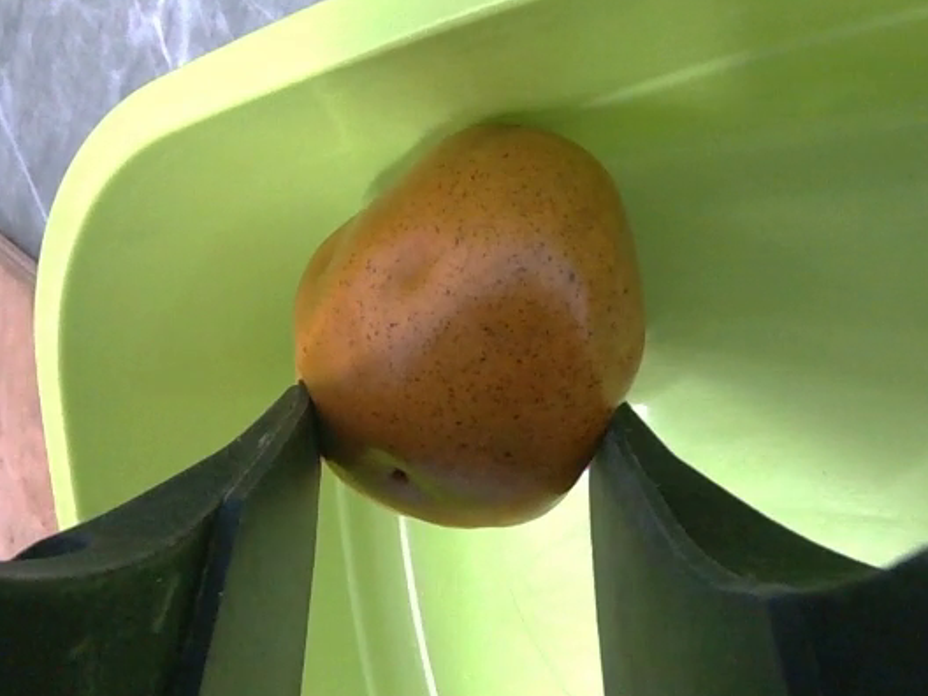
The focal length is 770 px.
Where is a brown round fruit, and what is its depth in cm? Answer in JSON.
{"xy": [470, 292], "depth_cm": 11.2}
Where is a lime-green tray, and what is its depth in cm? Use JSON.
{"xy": [884, 87], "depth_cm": 11.7}
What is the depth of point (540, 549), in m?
0.188
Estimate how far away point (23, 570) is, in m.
0.060
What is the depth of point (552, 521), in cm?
18.4
